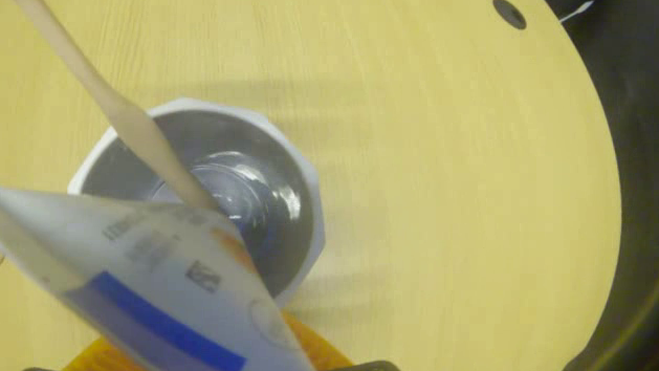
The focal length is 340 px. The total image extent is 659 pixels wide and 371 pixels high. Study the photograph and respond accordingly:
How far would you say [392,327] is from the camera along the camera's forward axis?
0.754ft

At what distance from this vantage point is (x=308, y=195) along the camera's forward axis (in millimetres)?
102

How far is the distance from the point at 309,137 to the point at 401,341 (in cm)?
18.9

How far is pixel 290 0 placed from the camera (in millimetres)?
272

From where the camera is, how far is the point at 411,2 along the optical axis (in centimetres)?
30.9

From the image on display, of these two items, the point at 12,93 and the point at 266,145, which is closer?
the point at 266,145

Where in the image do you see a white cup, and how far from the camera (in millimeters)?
[213,112], 98 millimeters

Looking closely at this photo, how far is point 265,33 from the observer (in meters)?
0.256

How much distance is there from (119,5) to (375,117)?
0.262 meters

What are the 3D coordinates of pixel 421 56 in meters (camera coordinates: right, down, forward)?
(0.095, -0.128, 0.290)

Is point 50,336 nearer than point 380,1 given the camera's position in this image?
Yes

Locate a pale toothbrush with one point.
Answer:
(77, 61)

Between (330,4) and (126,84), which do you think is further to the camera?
(330,4)

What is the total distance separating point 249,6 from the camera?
0.260 metres

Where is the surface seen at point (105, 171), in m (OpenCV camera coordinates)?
(-0.074, -0.004, 0.095)

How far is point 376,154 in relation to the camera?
25.4cm

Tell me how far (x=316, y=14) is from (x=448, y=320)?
0.316 m

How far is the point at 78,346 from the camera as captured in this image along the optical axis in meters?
0.167

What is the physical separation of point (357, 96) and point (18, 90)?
0.964 ft
